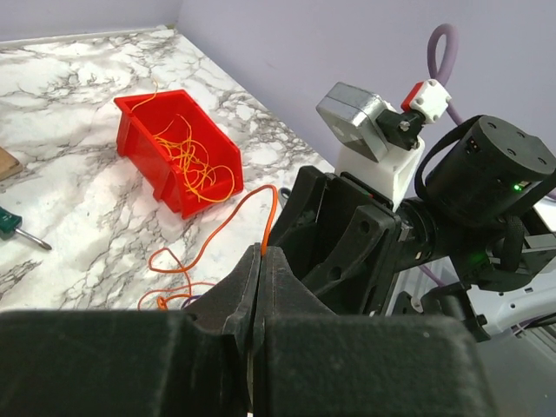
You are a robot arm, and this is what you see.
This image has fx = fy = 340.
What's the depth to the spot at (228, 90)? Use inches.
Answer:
29 in
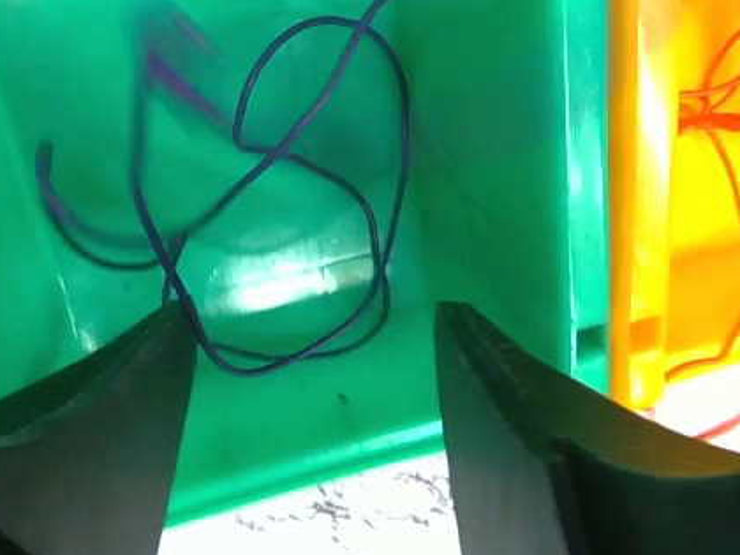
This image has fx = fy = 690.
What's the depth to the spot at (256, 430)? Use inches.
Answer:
7 in
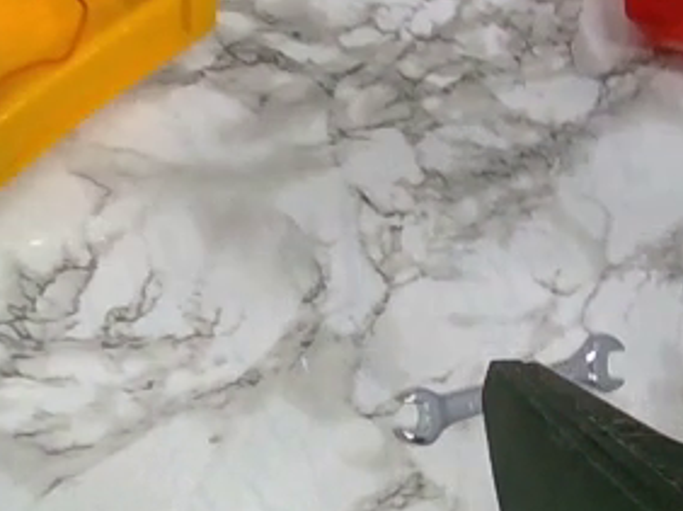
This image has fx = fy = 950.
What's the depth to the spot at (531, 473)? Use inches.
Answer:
5 in
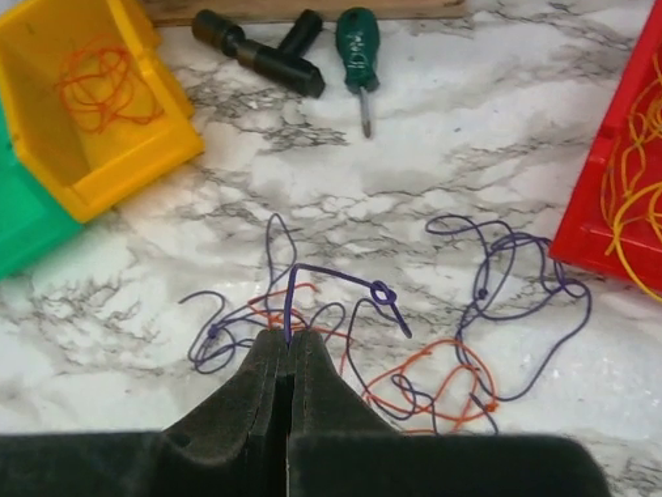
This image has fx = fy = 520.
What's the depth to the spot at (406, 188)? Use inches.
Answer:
15 in
